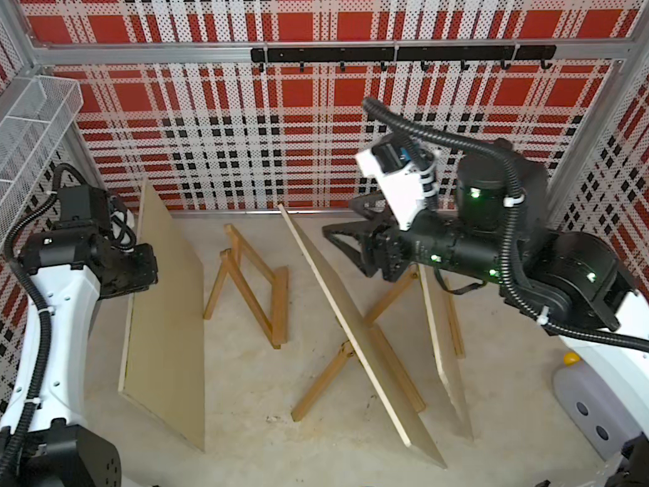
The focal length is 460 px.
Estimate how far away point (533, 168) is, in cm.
37.3
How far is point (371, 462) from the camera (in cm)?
83.4
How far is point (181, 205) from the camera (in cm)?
126.7
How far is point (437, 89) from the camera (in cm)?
101.2
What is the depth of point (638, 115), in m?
0.930
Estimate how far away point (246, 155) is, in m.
1.145
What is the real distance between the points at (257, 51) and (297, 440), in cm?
74.6
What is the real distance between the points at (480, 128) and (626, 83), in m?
0.290
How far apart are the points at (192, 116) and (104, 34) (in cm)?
23.4
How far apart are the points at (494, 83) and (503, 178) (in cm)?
73.8
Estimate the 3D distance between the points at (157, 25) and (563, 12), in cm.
77.5
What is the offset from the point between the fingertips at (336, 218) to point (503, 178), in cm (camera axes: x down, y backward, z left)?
-1.7, 18.3, -12.5
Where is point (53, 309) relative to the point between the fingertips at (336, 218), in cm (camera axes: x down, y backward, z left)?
10.1, 7.9, 29.9
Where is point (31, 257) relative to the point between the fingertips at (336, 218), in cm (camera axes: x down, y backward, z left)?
4.8, 4.3, 34.3
